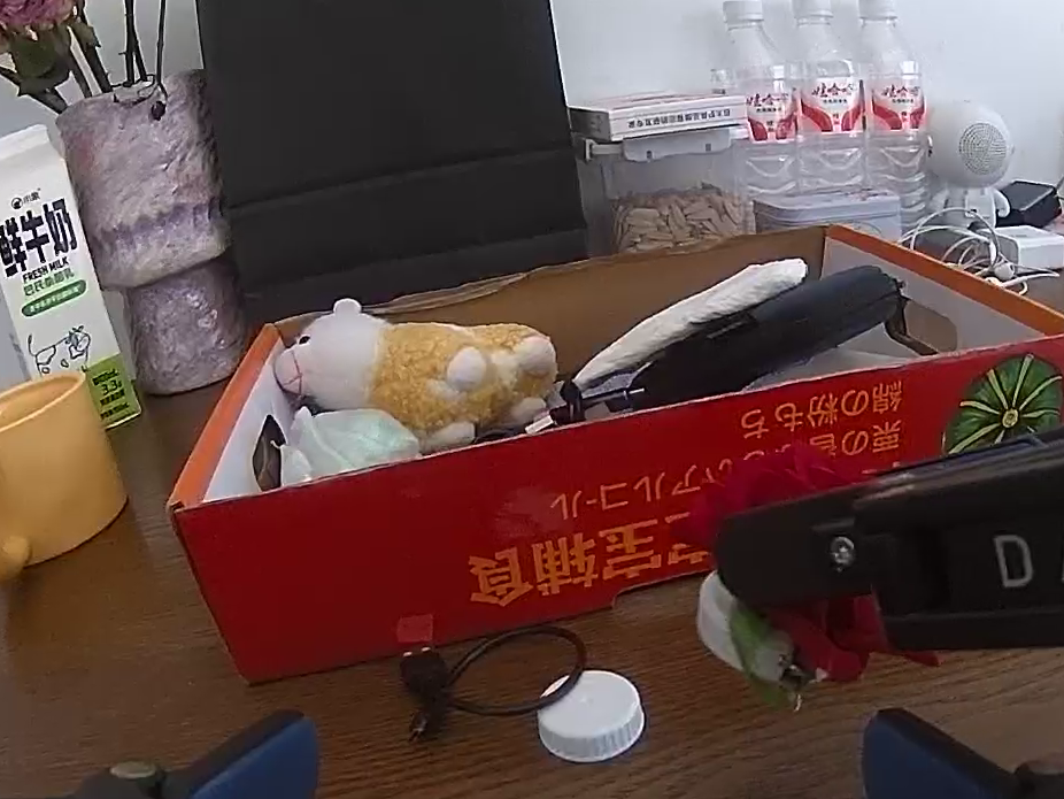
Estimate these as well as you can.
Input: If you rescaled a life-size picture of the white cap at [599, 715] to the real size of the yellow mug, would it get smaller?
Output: No
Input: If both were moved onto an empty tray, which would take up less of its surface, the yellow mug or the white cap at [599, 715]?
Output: The white cap
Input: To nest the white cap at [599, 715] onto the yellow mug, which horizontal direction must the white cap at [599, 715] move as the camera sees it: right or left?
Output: Left
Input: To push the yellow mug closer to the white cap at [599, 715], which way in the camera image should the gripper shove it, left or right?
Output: Right
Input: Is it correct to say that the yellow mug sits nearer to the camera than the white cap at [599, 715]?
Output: No
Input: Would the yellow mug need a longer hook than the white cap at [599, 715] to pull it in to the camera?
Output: Yes
